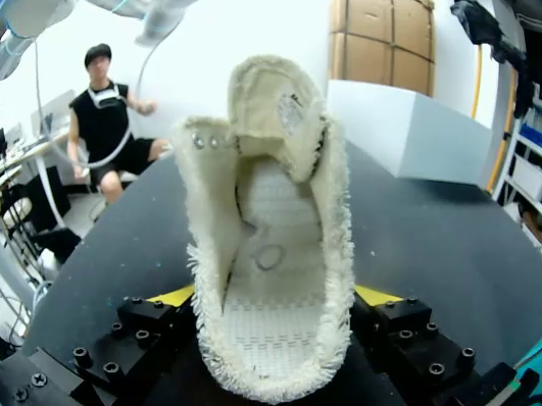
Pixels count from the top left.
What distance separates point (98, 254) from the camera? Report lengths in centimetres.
I'd estimate 14.5 cm.

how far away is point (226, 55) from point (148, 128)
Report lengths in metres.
I'd say 0.812 m.

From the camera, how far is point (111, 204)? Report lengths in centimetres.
Maybe 21.0 cm.

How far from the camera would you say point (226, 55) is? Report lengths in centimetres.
120.4 cm or so.

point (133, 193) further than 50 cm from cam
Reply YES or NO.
NO

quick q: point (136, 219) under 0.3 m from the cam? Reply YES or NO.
YES

